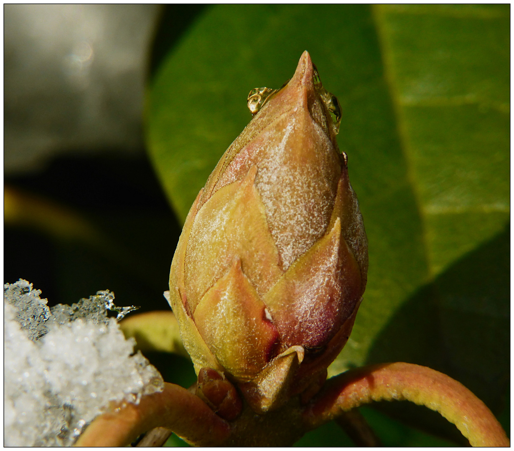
[request] Checking: how far is the curved stem at [411, 391] from the blurred green leaf at [393, 158] (cm)? No need to be exact. Leave out the unit.
[reply] 4
[request] Checking: how far is the point at [284, 50] from the point at [80, 107] (cm)? No need to be exact. Leave out the unit.
[reply] 5
[request] Checking: how far is the point at [33, 33] from the point at [109, 120] (cm)? No need to be exact. Leave out the unit.
[reply] 2
[request] how far away is the blurred green leaf at [393, 158] from the camera in this shot
(in cm) No need to be exact. Leave out the unit.
[reply] 8
[request] How much depth separates the curved stem at [411, 391] from the point at [80, 107] (cm)? No need to be exact. Leave out the unit.
[reply] 7
[request] Distance from camera: which is greater, the point at [284, 50] or the point at [109, 120]?
[reply] point at [109, 120]
[request] Compute the depth of the point at [33, 33] in camera coordinates. (in cm) No need to be exact. Leave out the unit.
[reply] 13
